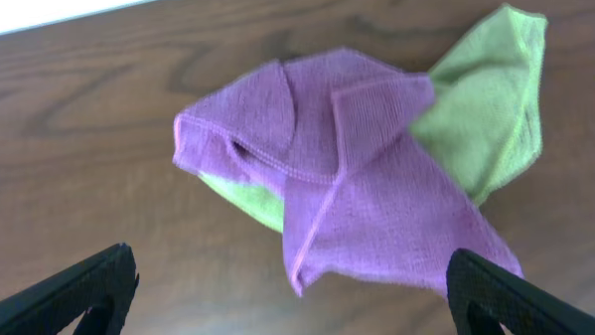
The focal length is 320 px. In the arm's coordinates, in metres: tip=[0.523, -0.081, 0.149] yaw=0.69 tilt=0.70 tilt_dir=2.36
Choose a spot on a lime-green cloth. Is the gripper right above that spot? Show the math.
Lime-green cloth: pixel (477, 131)
Where the gripper would land: (304, 256)
Error right in the image: about 0.117 m
Error up in the image: about 0.081 m
Image right, in the arm's axes = (cos(yaw), sin(yaw)) = (cos(0.69), sin(0.69)) = (0.771, 0.637)
Image up, in the arm's axes = (-sin(yaw), cos(yaw)) = (-0.637, 0.771)
Move = error right * image right + error up * image up = 0.117 * (0.771, 0.637) + 0.081 * (-0.637, 0.771) = (0.039, 0.137) m
New position = tip + move = (0.523, -0.081) + (0.039, 0.137) = (0.562, 0.056) m
Length of the move = sqrt(0.039^2 + 0.137^2) = 0.142 m
Lined up (within 0.02 m)? 0.142 >= 0.02, so no
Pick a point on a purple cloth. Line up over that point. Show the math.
Purple cloth: pixel (298, 131)
Where the gripper would land: (304, 256)
Error right in the image: about -0.003 m
Error up in the image: about 0.081 m
Image right, in the arm's axes = (cos(yaw), sin(yaw)) = (cos(0.69), sin(0.69)) = (0.771, 0.637)
Image up, in the arm's axes = (-sin(yaw), cos(yaw)) = (-0.637, 0.771)
Move = error right * image right + error up * image up = -0.003 * (0.771, 0.637) + 0.081 * (-0.637, 0.771) = (-0.054, 0.061) m
New position = tip + move = (0.523, -0.081) + (-0.054, 0.061) = (0.469, -0.020) m
Length of the move = sqrt((-0.054)^2 + 0.061^2) = 0.081 m
Lined up already (within 0.02 m)? 0.081 >= 0.02, so no
